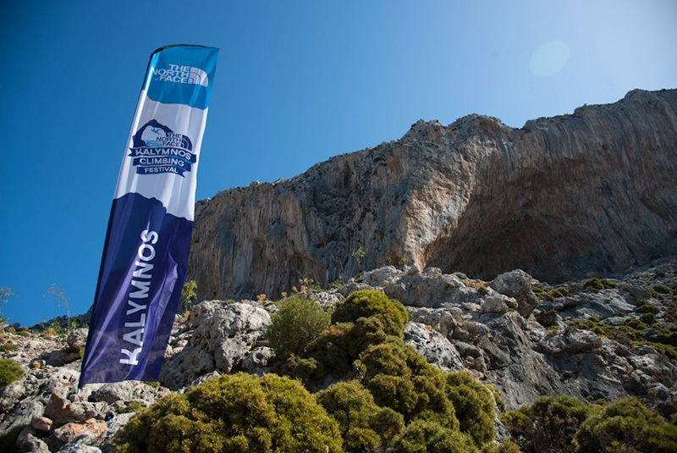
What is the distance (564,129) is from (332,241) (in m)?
36.5

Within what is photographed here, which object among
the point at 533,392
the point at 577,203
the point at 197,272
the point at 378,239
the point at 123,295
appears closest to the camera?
the point at 123,295

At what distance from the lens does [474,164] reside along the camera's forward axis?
56188mm

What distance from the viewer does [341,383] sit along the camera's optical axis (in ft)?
44.3

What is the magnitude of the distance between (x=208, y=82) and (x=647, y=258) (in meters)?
63.6

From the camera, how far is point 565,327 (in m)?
32.4

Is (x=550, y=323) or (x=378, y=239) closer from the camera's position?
(x=550, y=323)

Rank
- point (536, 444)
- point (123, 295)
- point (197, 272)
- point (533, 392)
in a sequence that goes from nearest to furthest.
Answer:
point (123, 295) < point (536, 444) < point (533, 392) < point (197, 272)

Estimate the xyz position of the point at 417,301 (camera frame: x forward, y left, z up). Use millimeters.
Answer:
(31344, -5549, -5282)

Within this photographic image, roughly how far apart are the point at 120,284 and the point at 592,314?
132 feet

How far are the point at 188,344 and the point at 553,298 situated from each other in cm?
3356

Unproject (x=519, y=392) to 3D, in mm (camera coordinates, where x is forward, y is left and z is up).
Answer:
(21797, -8811, -8089)

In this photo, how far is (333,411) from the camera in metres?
12.1

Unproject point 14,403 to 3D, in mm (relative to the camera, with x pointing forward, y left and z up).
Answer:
(17234, 12481, -6820)

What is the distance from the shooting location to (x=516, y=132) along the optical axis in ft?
205

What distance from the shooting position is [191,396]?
11.1 metres

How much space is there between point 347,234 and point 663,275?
36659 mm

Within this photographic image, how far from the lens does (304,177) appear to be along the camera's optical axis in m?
73.6

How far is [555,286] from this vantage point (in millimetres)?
52875

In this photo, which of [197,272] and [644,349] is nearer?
[644,349]

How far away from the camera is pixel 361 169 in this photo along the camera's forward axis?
2542 inches

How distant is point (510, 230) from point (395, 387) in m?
54.2

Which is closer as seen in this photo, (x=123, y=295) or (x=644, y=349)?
(x=123, y=295)
